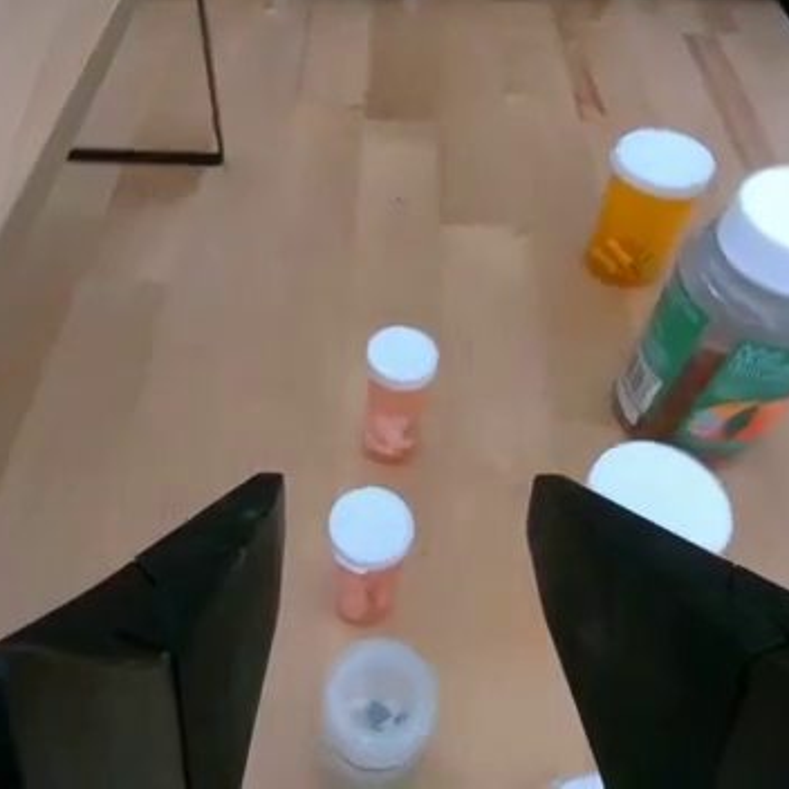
(1) Which is closer to the manipulator's fingertips, the small pink-bodied bottle at (x=368, y=521) or the orange bottle at (x=662, y=162)?
Solution: Of the small pink-bodied bottle at (x=368, y=521) and the orange bottle at (x=662, y=162), the manipulator's fingertips sit nearer to the small pink-bodied bottle.
